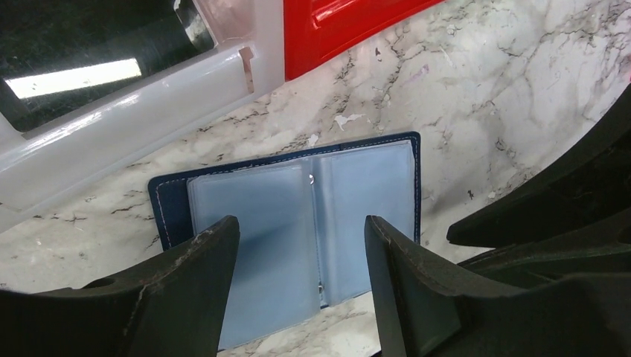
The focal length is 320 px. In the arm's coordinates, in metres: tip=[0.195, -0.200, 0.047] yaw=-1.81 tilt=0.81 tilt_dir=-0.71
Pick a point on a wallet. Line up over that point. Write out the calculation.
Wallet: at (300, 196)
Where the gripper would land: (282, 209)
Error right in the image ≈ 0.011 m
Error up in the image ≈ 0.006 m
Image right, in the arm's axes = (cos(yaw), sin(yaw)) = (cos(-1.81), sin(-1.81)) = (-0.237, -0.972)
Image up, in the arm's axes = (-sin(yaw), cos(yaw)) = (0.972, -0.237)
Move = error right × image right + error up × image up = 0.011 × (-0.237, -0.972) + 0.006 × (0.972, -0.237) = (0.003, -0.012) m
Goal = tip + move = (0.195, -0.200) + (0.003, -0.012) = (0.198, -0.212) m
Distance to move = √(0.003² + (-0.012)²) = 0.012 m
Lined up before the move (within 0.02 m)? 0.012 < 0.02, so yes
